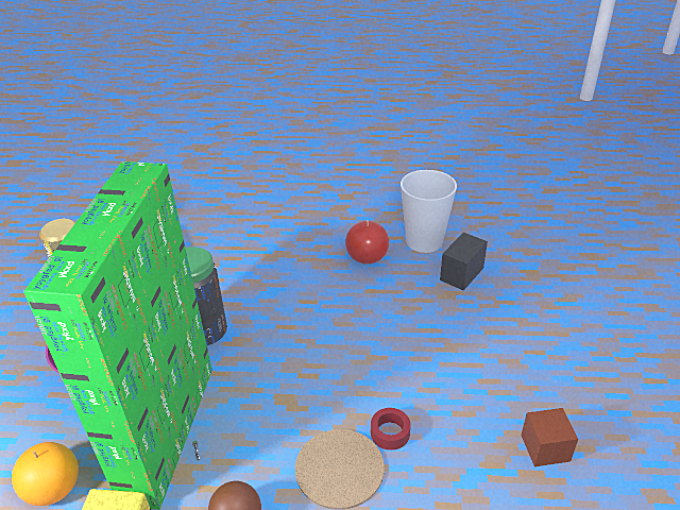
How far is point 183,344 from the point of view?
776 millimetres

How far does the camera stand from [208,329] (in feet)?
2.979

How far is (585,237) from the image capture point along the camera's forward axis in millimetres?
1105

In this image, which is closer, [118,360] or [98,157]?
[118,360]

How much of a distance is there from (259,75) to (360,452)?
111.9 centimetres

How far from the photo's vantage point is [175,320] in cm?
74.6

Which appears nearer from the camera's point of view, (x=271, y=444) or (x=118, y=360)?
(x=118, y=360)

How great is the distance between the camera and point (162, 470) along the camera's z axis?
0.736m

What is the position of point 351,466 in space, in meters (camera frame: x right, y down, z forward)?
(0.013, 0.249, 0.771)

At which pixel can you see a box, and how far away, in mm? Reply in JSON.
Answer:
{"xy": [463, 260], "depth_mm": 978}

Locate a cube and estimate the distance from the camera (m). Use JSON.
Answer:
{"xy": [548, 437], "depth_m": 0.749}

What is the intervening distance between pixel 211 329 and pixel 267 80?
88.9 centimetres

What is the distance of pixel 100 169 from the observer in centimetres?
131.2

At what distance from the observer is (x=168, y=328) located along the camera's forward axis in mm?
726

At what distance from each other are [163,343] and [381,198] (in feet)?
1.968

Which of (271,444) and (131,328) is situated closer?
(131,328)

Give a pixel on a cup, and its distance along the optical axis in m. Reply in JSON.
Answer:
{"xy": [424, 211], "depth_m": 1.020}

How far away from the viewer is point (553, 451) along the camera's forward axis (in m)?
0.754

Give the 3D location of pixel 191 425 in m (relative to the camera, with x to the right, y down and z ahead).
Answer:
(-0.187, 0.215, 0.827)

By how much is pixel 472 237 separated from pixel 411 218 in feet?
0.326
